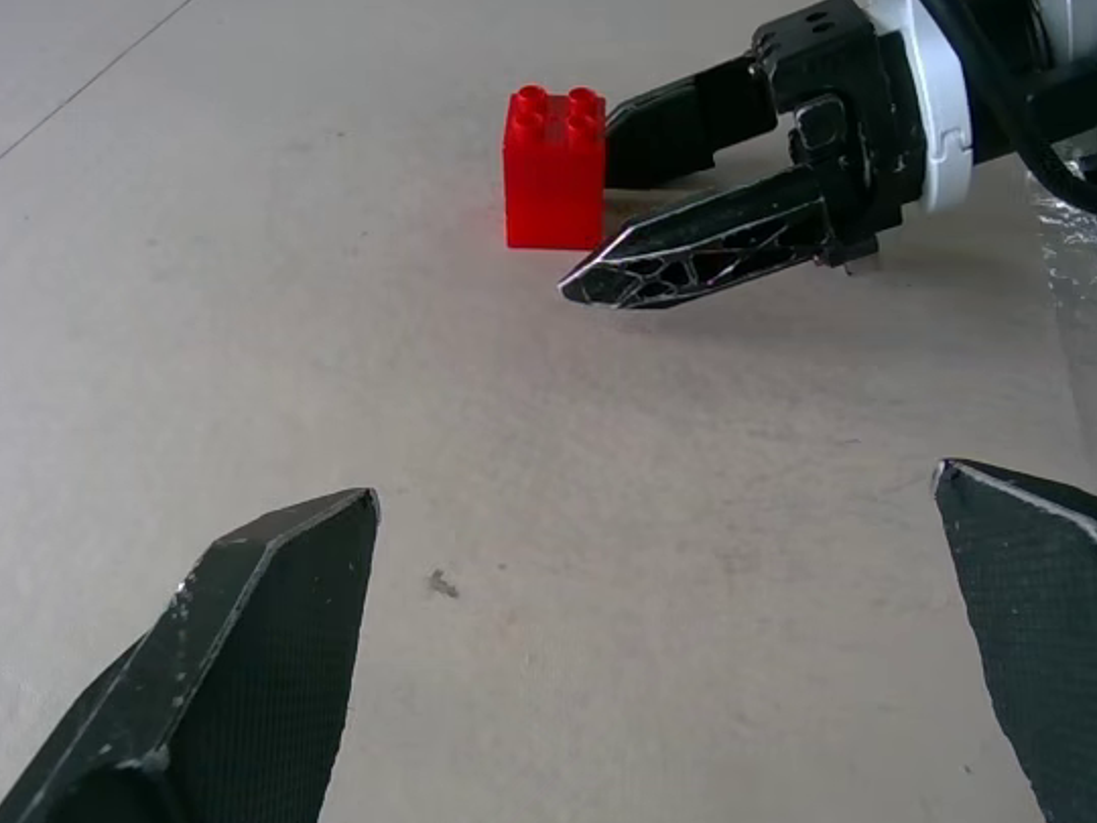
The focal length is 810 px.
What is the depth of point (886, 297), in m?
0.255
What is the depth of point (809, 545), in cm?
19.7
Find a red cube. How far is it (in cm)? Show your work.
Position in the image: (555, 163)
Endpoints: (550, 248), (556, 94)
Size in pixels = sqrt((556 - 550)^2 + (248 - 94)^2) = 154 px
Physical size: about 4.7 cm
Depth = focal length * physical size / size in pixels = 810 * 4.7 / 154 = 24.7 cm
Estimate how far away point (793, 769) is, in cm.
16.1
